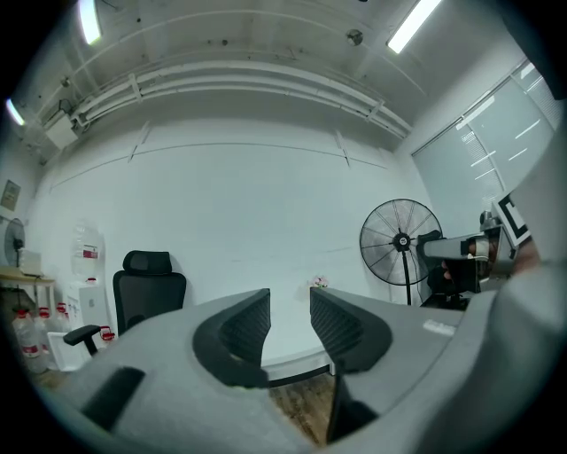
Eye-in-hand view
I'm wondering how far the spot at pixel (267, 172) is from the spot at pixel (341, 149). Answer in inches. 40.7 inches
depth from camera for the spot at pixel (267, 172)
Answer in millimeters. 1117 millimeters
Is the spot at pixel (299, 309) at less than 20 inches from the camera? no
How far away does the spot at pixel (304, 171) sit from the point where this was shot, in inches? 47.9 inches
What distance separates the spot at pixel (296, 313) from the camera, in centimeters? 86.3 centimeters
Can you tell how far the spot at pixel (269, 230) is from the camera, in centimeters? 98.6 centimeters
